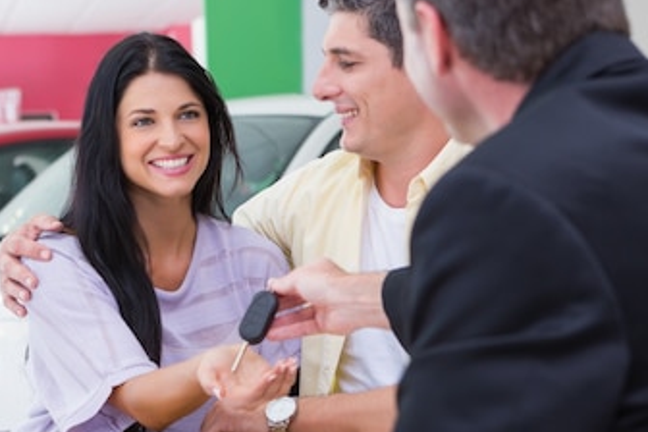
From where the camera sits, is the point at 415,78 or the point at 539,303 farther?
the point at 415,78

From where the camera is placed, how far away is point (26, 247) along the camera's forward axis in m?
2.78

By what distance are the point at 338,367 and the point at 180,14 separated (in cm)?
1460

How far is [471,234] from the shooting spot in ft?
4.84

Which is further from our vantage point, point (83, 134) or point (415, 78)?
point (83, 134)

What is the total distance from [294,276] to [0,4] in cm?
1391

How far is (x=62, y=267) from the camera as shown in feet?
9.04

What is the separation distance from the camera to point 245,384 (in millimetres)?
2451

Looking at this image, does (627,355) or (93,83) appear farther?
(93,83)

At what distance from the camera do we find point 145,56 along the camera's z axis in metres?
2.95

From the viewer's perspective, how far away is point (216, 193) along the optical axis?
121 inches

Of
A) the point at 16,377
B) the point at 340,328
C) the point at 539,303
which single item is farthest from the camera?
the point at 16,377

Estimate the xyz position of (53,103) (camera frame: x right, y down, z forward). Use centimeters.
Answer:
(-312, -130, 1886)

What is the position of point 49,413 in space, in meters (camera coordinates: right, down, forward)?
(-0.47, 0.34, 2.81)

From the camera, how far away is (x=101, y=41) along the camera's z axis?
61.8 ft

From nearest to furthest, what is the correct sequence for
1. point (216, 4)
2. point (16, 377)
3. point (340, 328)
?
point (340, 328) → point (16, 377) → point (216, 4)

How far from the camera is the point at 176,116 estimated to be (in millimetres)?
2931

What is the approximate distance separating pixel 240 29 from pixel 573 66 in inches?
365

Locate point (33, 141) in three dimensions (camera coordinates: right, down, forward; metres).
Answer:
(-1.29, -0.33, 7.28)

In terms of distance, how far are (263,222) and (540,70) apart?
1598 millimetres

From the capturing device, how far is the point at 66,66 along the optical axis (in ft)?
61.2

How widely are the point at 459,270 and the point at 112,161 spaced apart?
1511 mm

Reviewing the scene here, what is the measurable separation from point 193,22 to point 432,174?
15090 millimetres
